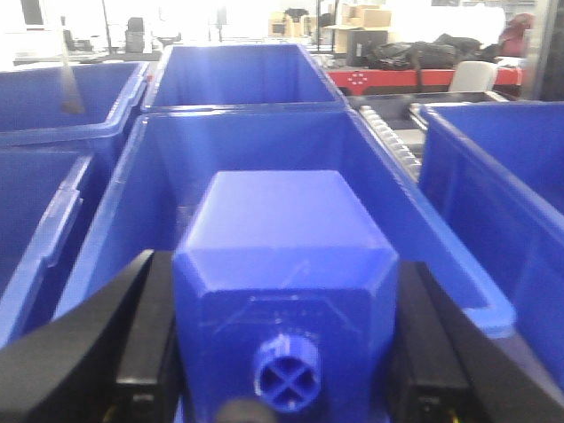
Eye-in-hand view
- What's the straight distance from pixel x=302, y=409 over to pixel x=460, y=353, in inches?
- Straight line: 1.2 in.
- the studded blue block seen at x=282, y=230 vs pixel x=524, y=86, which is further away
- That would be pixel x=524, y=86.
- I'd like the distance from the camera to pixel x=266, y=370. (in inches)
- Depth: 3.1 in.
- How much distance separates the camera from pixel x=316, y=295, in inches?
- It's about 3.0 in away.
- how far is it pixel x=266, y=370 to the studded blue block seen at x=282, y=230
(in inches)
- It's about 1.0 in.
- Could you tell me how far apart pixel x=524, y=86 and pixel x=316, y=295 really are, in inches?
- It's about 48.9 in.
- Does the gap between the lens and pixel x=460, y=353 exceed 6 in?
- nope
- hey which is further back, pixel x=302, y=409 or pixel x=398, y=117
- It would be pixel x=398, y=117.
